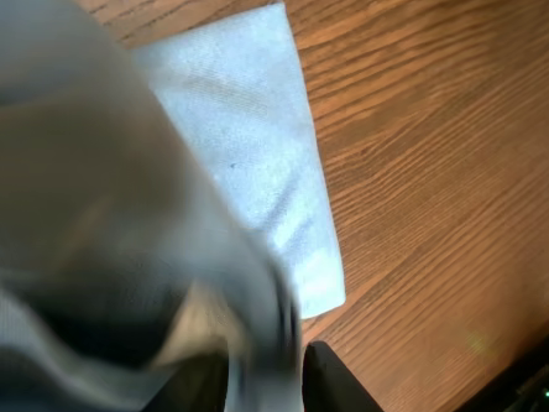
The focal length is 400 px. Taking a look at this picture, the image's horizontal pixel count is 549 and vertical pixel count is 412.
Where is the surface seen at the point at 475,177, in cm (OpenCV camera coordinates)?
(14.5, -2.1, 29.1)

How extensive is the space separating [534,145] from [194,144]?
268mm

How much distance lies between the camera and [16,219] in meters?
0.152

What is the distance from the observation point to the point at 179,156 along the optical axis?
17.6cm

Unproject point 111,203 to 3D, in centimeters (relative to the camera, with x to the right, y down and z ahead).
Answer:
(-6.8, -0.1, 16.5)

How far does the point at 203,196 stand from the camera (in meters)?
0.182

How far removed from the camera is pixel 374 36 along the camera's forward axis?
0.221m

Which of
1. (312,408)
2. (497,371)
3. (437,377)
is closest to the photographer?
(312,408)

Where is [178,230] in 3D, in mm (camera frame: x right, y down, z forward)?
(-43, 11, 177)

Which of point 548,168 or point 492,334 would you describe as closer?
point 548,168

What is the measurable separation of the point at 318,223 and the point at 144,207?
0.287 feet

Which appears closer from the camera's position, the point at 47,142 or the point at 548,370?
the point at 47,142

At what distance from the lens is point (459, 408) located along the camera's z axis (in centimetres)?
38.0

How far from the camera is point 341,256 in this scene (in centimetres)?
26.0

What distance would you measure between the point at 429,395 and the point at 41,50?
380mm

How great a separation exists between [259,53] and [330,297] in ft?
0.457

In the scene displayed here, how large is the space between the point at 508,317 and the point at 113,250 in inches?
14.12

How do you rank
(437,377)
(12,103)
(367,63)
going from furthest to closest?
(437,377)
(367,63)
(12,103)

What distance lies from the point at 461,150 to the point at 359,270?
0.356ft

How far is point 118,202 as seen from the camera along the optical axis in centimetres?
16.6

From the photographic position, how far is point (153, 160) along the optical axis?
0.561 feet

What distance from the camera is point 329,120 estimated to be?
225 mm
